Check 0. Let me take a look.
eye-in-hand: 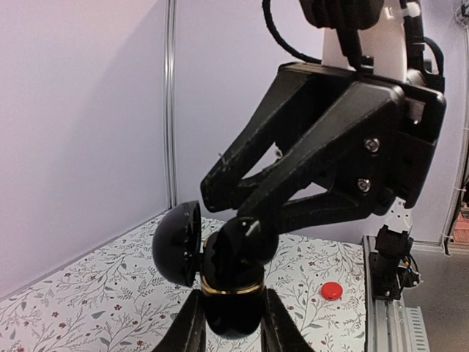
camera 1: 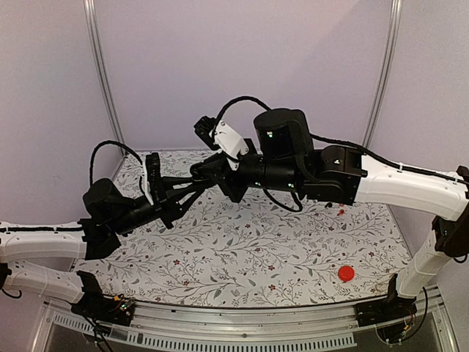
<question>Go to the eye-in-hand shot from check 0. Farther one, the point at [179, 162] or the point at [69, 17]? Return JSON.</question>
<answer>{"estimate": "point at [179, 162]"}</answer>
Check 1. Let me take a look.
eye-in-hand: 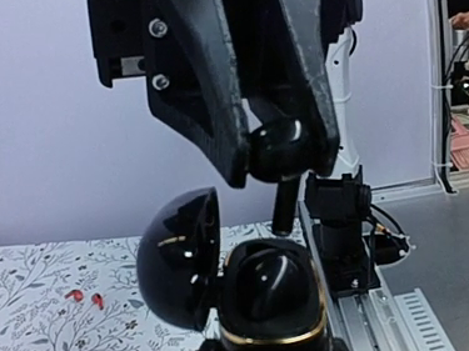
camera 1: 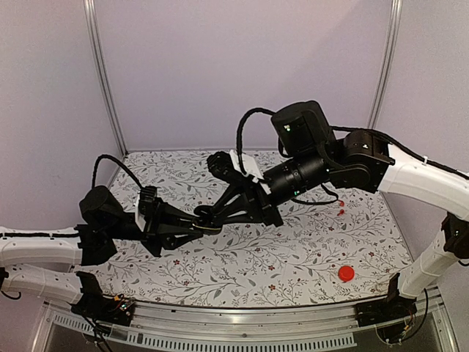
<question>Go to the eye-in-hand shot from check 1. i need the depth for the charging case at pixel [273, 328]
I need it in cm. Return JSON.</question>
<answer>{"estimate_cm": 7.4}</answer>
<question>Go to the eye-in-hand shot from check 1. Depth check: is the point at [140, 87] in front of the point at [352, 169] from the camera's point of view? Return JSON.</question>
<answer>{"estimate": false}</answer>
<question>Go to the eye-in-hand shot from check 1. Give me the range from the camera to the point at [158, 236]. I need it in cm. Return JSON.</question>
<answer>{"estimate_cm": 8.3}</answer>
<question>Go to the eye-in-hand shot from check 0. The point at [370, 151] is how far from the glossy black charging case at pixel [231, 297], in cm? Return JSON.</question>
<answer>{"estimate_cm": 7.8}</answer>
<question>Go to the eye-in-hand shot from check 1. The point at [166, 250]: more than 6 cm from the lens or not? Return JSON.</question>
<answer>{"estimate": true}</answer>
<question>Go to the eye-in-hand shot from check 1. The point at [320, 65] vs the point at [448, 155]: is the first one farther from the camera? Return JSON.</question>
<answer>{"estimate": false}</answer>
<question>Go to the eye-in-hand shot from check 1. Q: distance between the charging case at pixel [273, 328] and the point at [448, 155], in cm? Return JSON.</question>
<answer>{"estimate_cm": 81.0}</answer>
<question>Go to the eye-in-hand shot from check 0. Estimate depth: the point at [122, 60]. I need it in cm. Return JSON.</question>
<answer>{"estimate_cm": 67.4}</answer>
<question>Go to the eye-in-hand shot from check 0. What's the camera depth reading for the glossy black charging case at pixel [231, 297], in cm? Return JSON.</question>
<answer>{"estimate_cm": 7.1}</answer>
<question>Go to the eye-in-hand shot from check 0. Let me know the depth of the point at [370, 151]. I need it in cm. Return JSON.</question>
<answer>{"estimate_cm": 9.4}</answer>
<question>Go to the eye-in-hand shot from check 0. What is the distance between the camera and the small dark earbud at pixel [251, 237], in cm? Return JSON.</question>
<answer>{"estimate_cm": 7.5}</answer>
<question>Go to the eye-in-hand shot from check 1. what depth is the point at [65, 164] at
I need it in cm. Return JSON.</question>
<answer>{"estimate_cm": 82.0}</answer>
